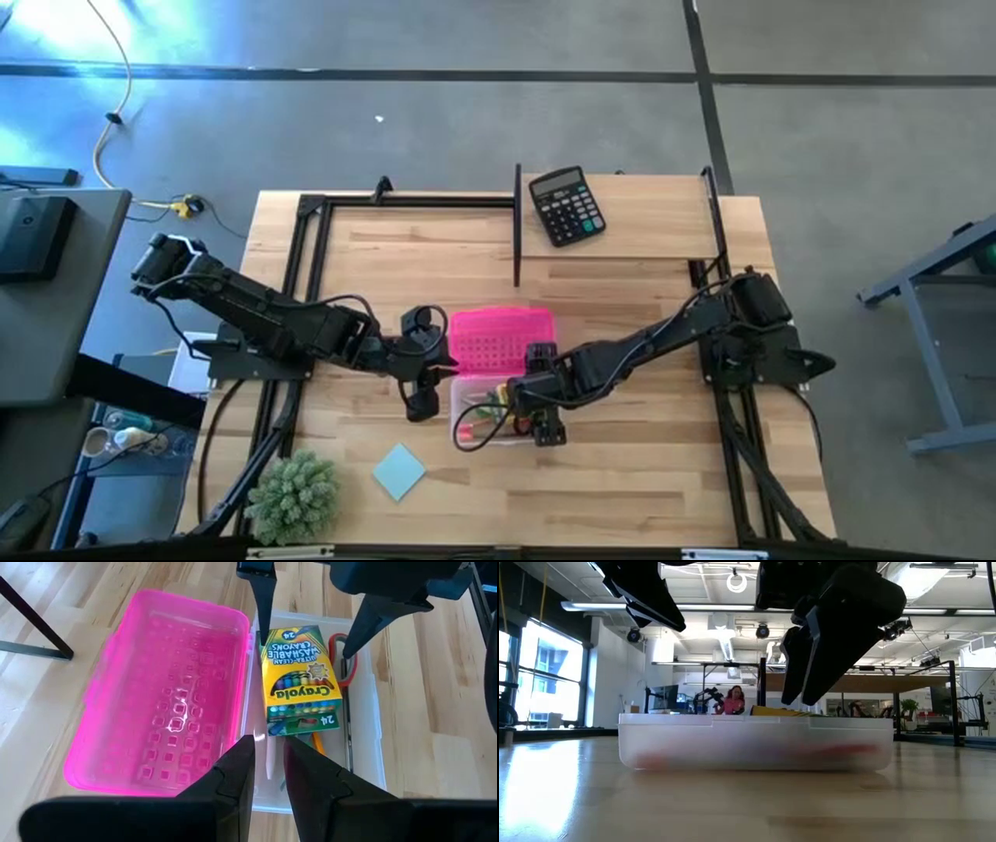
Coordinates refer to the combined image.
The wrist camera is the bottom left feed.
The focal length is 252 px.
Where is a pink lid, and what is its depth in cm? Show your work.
Pixel: (155, 702)
Edges: (89, 681), (240, 720)
Size in the image = √((240 − 89)² + (720 − 681)²) = 156 px
Physical size ≈ 17.6 cm
Distance from the camera = focal length × physical size / size in the image = 252 × 17.6 / 156 = 28.4 cm
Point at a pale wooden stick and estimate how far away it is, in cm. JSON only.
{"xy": [269, 761], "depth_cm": 25.5}
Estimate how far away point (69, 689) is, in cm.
27.7
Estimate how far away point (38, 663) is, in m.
0.29
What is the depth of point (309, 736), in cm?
26.2
